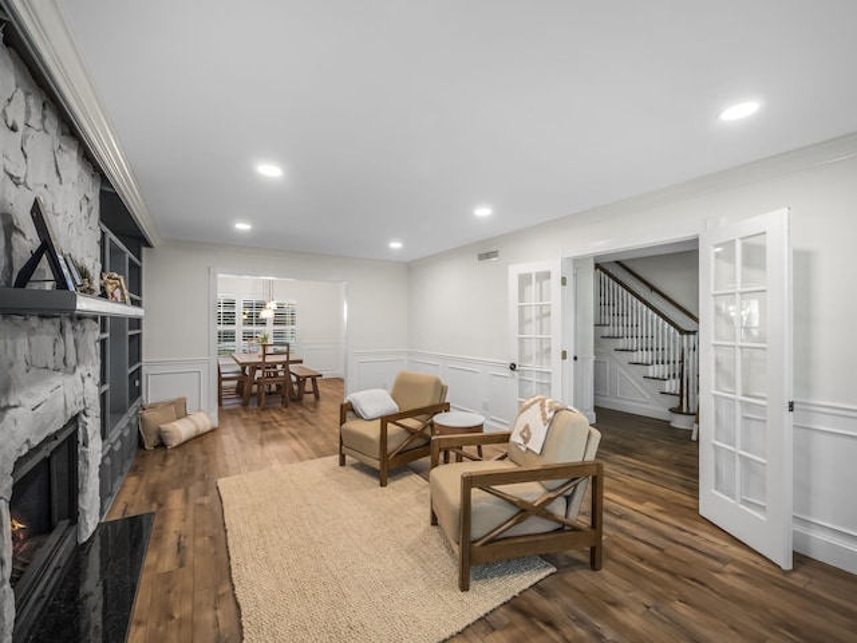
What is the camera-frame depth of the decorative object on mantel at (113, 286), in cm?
257.0
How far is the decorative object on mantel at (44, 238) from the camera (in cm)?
143.7
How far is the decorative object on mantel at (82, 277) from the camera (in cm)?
199.8
